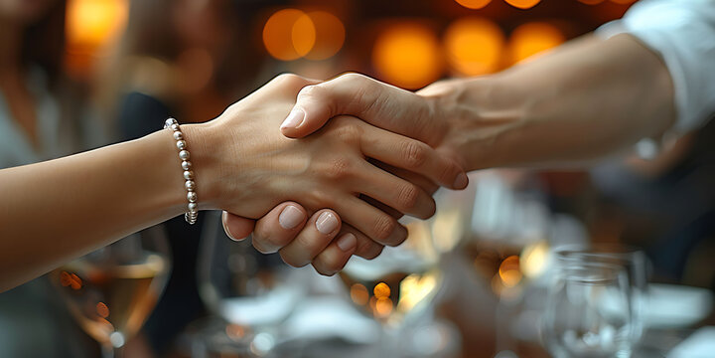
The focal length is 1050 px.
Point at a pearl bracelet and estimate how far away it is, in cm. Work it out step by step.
Pixel: (186, 169)
Opposite edges: (173, 118), (195, 222)
Apparent size = √((195 − 173)² + (222 − 118)²) = 106 px
True size ≈ 6.2 cm
Distance from the camera = focal length × true size / apparent size = 1050 × 6.2 / 106 = 61.4 cm
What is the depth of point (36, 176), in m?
0.57
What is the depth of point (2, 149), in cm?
88.7
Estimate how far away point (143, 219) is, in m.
0.60
